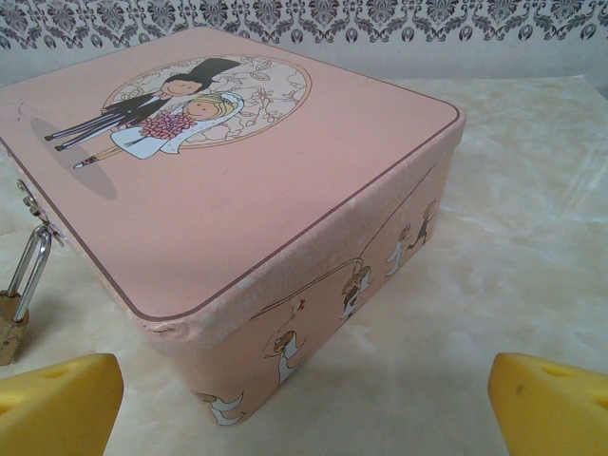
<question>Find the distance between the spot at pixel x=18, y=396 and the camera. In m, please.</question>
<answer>0.070</answer>
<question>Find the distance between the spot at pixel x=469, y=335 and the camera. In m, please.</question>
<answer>0.191</answer>
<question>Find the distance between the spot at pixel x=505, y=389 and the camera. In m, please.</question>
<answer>0.088</answer>
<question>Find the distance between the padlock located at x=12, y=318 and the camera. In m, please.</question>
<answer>0.186</answer>
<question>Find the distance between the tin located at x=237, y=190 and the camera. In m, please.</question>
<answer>0.150</answer>
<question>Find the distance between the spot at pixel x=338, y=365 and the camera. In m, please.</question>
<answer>0.184</answer>
